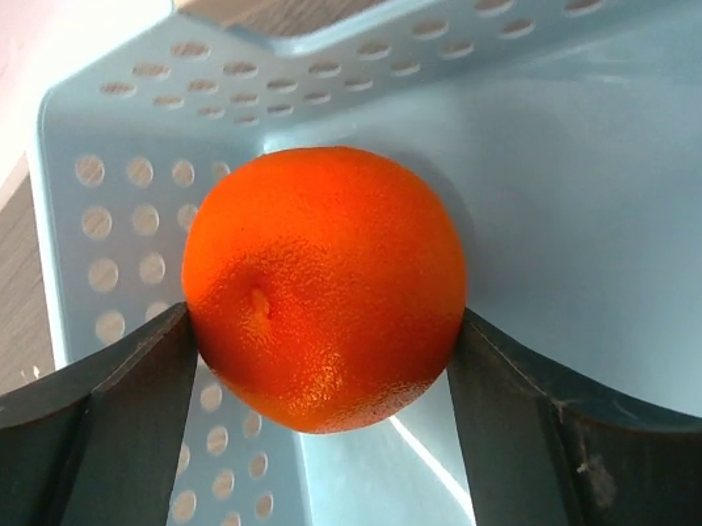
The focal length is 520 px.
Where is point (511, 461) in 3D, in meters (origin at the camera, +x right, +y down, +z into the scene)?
(0.030, 0.037, 0.097)

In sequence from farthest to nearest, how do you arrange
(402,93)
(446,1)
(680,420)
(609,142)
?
(402,93)
(609,142)
(446,1)
(680,420)

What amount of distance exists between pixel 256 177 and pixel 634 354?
0.10 meters

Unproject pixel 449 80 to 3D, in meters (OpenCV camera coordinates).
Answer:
(0.028, -0.052, 0.148)

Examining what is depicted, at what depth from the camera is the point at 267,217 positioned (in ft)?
0.39

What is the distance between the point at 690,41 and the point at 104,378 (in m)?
0.14

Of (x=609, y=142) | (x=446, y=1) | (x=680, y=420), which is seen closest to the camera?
(x=680, y=420)

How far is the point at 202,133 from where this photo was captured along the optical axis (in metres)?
0.17

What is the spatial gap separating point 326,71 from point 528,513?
0.360 ft

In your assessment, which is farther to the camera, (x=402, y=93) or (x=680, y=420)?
(x=402, y=93)

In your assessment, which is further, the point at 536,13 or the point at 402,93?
the point at 402,93

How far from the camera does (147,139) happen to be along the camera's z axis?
0.15 m

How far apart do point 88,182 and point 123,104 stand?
0.02 meters

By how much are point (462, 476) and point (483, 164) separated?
95 mm

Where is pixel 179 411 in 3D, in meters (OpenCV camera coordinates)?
(-0.042, 0.036, 0.125)

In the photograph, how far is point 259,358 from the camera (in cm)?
12.0

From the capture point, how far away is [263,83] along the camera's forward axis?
13.7cm

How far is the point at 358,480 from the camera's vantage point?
7.21 inches

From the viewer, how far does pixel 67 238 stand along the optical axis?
0.437ft

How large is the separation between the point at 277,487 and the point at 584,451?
0.14 metres

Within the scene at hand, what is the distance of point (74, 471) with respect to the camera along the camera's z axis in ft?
0.24

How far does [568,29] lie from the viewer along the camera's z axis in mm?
124

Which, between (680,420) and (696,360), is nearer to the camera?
(680,420)
